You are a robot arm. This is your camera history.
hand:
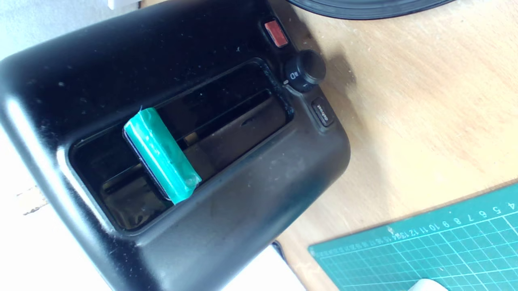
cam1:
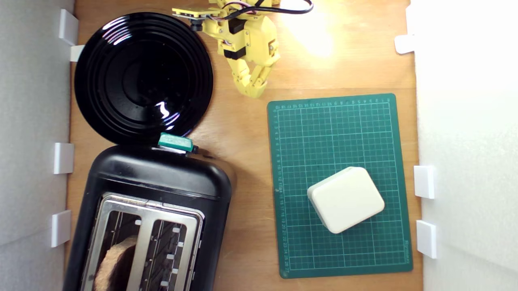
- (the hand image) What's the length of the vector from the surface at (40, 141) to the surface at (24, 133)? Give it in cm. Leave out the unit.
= 0.8
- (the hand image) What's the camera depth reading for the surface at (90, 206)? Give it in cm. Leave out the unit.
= 13.1
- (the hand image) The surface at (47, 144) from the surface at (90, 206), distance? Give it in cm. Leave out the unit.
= 3.2
